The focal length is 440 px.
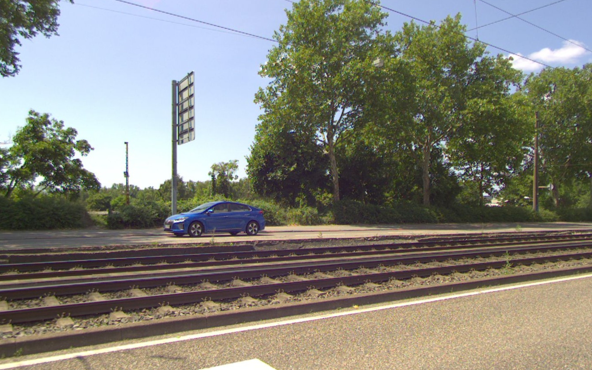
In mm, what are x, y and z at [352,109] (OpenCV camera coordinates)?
(4372, -5727, 35757)

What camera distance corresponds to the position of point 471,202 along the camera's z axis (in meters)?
43.9

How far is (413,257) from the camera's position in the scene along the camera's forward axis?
11740 mm

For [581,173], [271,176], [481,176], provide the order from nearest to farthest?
[271,176], [481,176], [581,173]

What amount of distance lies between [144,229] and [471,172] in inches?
1474

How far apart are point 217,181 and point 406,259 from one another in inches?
909

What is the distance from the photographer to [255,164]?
33019 mm

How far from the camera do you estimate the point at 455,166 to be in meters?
44.8

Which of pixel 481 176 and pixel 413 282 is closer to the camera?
pixel 413 282

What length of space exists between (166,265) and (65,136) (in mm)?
24556

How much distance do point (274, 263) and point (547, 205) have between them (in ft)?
168

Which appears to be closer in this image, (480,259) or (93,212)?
(480,259)

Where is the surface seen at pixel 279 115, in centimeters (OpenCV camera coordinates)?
(-133, -501, 3340)

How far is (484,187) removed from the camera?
44.8 m

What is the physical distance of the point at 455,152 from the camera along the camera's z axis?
45.0 meters

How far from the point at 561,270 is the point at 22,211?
20244 millimetres

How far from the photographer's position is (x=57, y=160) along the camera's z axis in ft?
83.7

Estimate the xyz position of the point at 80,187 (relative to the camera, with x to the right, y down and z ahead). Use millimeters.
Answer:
(-15381, 159, 29911)

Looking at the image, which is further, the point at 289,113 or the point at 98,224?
the point at 289,113

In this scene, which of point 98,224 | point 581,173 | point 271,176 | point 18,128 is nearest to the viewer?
point 98,224

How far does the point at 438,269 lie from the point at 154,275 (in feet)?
20.0

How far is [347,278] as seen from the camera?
327 inches

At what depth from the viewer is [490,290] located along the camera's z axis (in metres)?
7.75
